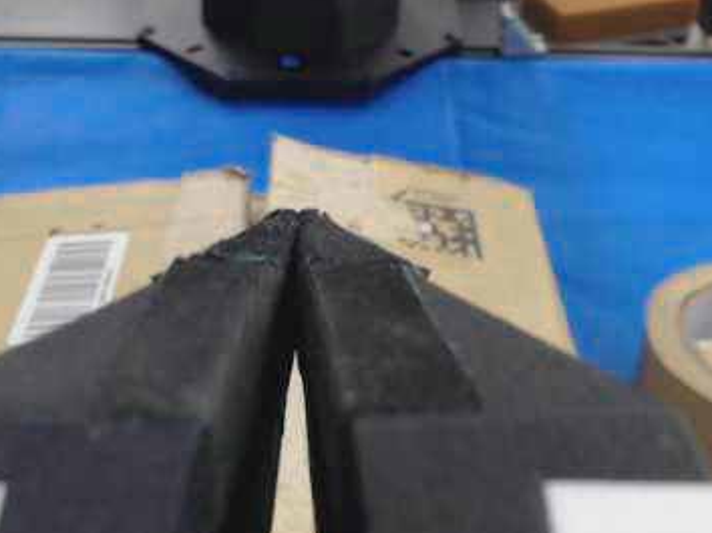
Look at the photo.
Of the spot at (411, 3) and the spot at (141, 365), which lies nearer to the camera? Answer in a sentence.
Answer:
The nearer one is the spot at (141, 365).
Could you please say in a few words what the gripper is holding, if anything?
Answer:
Nothing, it appears empty
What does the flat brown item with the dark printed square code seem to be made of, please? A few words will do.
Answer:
Brown corrugated cardboard
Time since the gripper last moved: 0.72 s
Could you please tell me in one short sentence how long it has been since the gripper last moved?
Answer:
It has been 0.72 s since the gripper last moved.
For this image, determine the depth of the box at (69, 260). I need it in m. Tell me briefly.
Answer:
Somewhere near 0.44m.
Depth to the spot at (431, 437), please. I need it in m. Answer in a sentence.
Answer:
Its depth is about 0.07m.
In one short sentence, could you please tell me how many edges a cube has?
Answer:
A cube has twelve edges.
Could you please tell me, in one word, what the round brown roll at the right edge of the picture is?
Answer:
Tape
